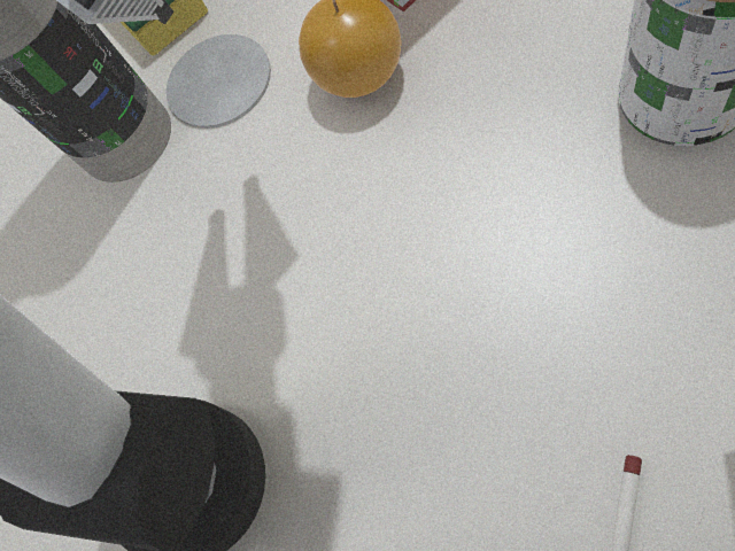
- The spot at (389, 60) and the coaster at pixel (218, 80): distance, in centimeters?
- Around 16.6 centimeters.
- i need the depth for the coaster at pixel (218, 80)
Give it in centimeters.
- That's 59.7 centimeters.
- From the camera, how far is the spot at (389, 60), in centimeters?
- I'd estimate 51.9 centimeters.
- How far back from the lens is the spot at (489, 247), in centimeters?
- 48.7 centimeters from the camera.
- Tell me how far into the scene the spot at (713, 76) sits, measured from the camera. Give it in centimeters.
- Somewhere near 40.6 centimeters.
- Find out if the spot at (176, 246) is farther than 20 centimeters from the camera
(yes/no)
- Yes
